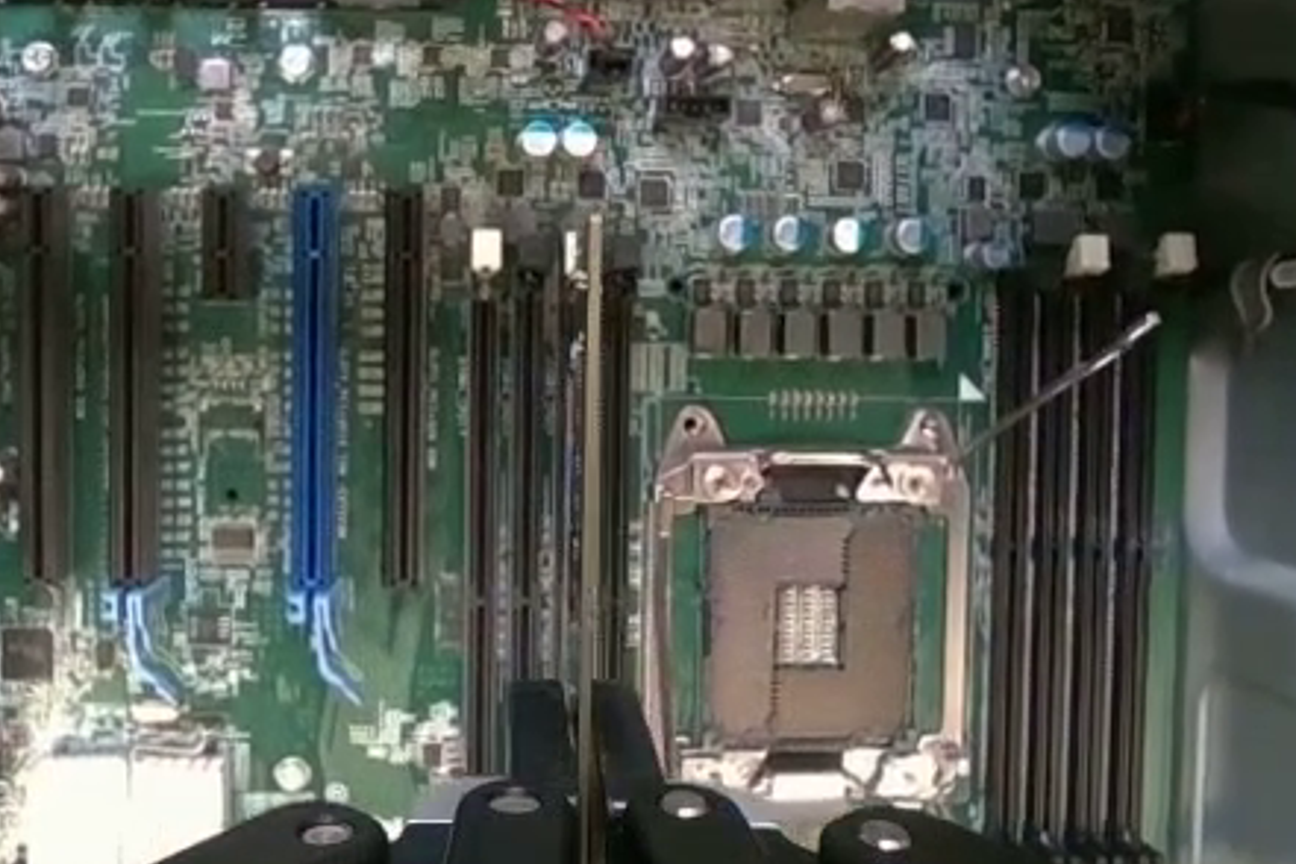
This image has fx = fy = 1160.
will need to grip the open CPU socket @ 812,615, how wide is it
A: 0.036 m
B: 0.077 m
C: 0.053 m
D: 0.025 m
B
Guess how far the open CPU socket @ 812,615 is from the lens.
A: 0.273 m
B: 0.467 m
A
